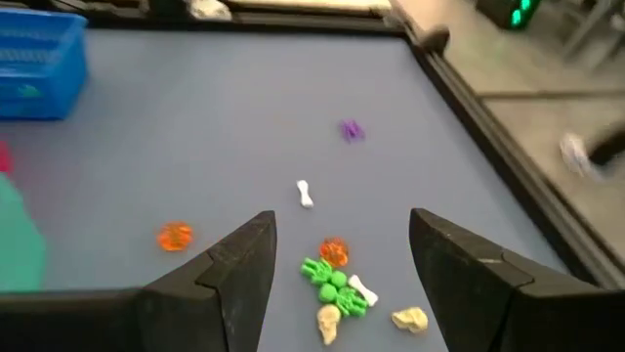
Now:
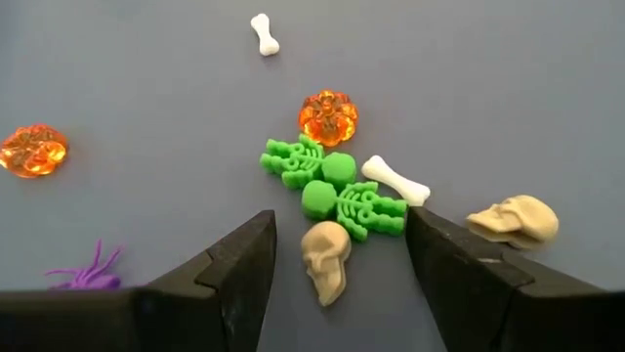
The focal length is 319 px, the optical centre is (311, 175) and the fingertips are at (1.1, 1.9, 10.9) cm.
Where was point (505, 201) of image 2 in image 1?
[408, 309]
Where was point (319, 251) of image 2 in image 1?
[328, 318]
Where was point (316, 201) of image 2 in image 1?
[327, 294]
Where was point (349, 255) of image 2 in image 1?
[338, 323]
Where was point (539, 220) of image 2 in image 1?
[420, 320]
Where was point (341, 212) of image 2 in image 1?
[338, 301]
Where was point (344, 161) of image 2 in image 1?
[341, 276]
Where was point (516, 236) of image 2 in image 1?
[411, 325]
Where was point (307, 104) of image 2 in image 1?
[325, 242]
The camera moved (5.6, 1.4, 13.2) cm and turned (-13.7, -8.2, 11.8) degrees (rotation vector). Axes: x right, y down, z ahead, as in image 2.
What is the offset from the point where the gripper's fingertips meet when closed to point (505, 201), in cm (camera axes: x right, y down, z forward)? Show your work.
In image 1: (408, 309)
Lens distortion: small
Corrected for the turn = (408, 309) rotated by (13.7, 8.2, -11.8) degrees = (471, 205)
Parallax in x = 471 - 505 = -34 px
Pixels from centre = 471 - 311 = 160 px
Depth = (focal length * move right - pixels from centre * move ahead) / parallax = (319 * 5.6 - 160 * 13.2) / (-34) = (1786.4 - 2112) / (-34) = -325.6 / (-34) = 9.6 cm
Right of the camera = (x - centre x) * depth / focal length = (505 - 311) * 9.6 / 319 = 5.8 cm
Down from the camera = (y - centre y) * depth / focal length = (201 - 175) * 9.6 / 319 = 0.8 cm
From the fingertips = (right, down, depth) - fingertips = (5.8, 0.8, 9.6) - (1.1, 1.9, 10.9) = (4.7, -1.1, -1.3) cm
Is that point where the fingertips would close? maybe
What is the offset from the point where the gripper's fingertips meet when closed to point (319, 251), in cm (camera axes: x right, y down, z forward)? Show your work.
In image 1: (328, 318)
Lens distortion: small
Corrected for the turn = (328, 318) rotated by (13.7, 8.2, -11.8) degrees = (392, 226)
Parallax in x = 392 - 319 = 73 px
Pixels from centre = 392 - 311 = 81 px
Depth = (focal length * move right - pixels from centre * move ahead) / parallax = (319 * 5.6 - 81 * 13.2) / 73 = (1786.4 - 1069.2) / 73 = 717.2 / 73 = 9.8 cm
Right of the camera = (x - centre x) * depth / focal length = (319 - 311) * 9.8 / 319 = 0.2 cm
Down from the camera = (y - centre y) * depth / focal length = (251 - 175) * 9.8 / 319 = 2.3 cm
From the fingertips = (right, down, depth) - fingertips = (0.2, 2.3, 9.8) - (1.1, 1.9, 10.9) = (-0.9, 0.4, -1.1) cm
Is that point where the fingertips would close? yes
